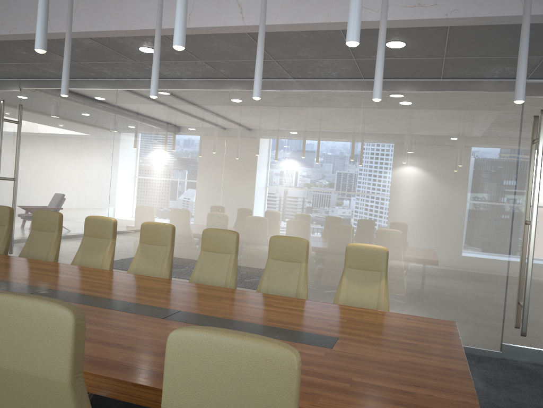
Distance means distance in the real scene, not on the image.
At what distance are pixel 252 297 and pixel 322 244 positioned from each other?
2.56 meters

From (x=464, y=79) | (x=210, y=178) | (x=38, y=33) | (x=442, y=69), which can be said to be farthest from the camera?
(x=210, y=178)

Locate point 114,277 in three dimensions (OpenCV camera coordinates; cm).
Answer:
(-156, 72, 467)

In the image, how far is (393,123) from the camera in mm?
6354

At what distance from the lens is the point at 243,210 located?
701 cm

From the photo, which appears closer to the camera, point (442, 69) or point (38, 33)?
point (38, 33)

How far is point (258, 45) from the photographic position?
3.95 m

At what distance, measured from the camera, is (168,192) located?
24.3ft

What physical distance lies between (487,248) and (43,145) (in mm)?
7217

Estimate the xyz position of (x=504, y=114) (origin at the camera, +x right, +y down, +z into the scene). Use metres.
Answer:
(2.94, -1.13, 5.94)

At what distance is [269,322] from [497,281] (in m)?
3.80

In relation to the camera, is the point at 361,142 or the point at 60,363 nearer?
the point at 60,363

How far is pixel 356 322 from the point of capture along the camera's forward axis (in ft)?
12.0

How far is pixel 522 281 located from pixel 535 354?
91 centimetres

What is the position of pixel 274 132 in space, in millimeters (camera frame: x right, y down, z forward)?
(50, -1041, 6866)

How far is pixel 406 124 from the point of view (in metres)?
6.30

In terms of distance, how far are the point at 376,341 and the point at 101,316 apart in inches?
74.8

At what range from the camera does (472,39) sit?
4.62 m

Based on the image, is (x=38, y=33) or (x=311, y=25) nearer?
(x=38, y=33)

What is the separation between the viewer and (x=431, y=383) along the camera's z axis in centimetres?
252

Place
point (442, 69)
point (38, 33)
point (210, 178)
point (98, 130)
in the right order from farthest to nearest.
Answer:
1. point (98, 130)
2. point (210, 178)
3. point (442, 69)
4. point (38, 33)

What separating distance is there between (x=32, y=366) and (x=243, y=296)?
2686mm

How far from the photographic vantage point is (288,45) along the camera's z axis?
17.3ft
